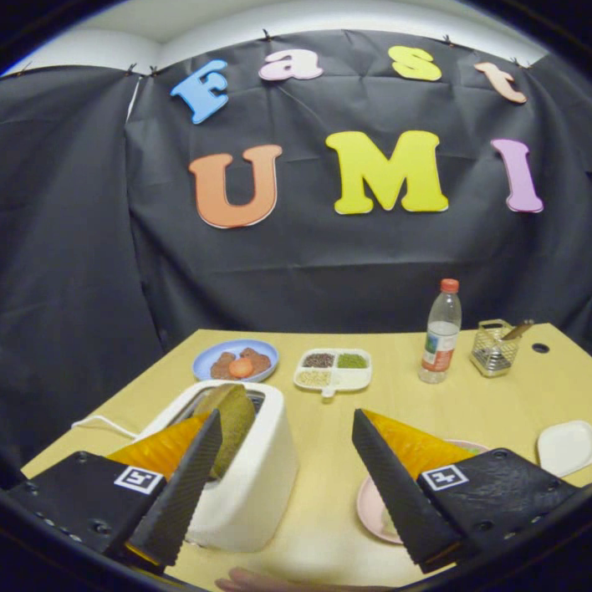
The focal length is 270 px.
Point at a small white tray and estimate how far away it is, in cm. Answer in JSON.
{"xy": [349, 380], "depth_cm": 49.5}
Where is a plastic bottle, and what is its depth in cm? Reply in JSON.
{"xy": [445, 314], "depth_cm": 42.2}
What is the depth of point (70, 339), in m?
0.585
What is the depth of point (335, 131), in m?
0.675
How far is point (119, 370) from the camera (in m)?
0.744
